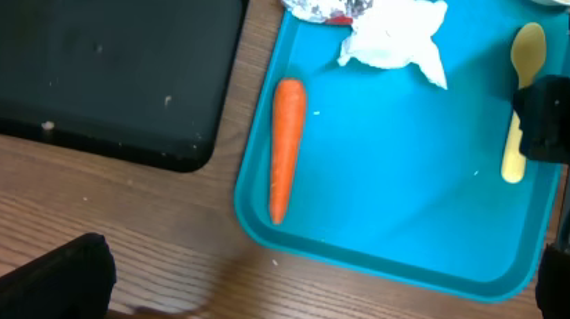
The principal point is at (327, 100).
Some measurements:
Quick one: the carrot relative to the gripper fingertips, in millimetres, axes x forward, y right, z down?
(313, -32, -33)

